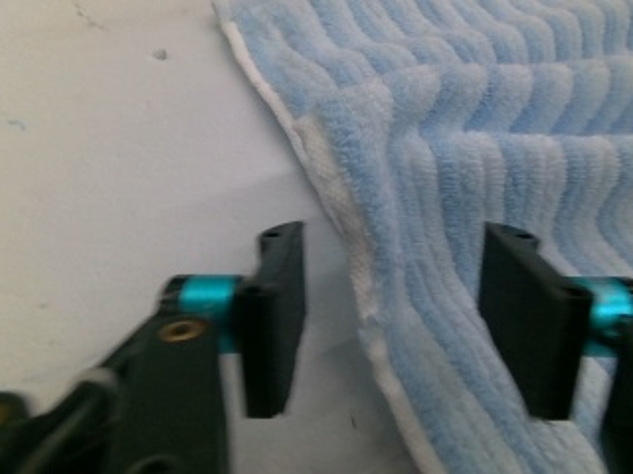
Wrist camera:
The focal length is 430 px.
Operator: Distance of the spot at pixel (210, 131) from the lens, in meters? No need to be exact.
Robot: 0.16 meters.
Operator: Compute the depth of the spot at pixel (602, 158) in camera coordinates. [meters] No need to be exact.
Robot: 0.13 meters.
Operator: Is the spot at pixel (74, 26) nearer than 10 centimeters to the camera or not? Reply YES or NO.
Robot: NO.
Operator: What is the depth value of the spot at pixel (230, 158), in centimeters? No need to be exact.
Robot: 15 centimeters.
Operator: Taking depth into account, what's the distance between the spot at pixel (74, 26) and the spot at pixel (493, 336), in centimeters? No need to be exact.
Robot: 20 centimeters.
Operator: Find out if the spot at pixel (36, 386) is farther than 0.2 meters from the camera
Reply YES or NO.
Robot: NO.
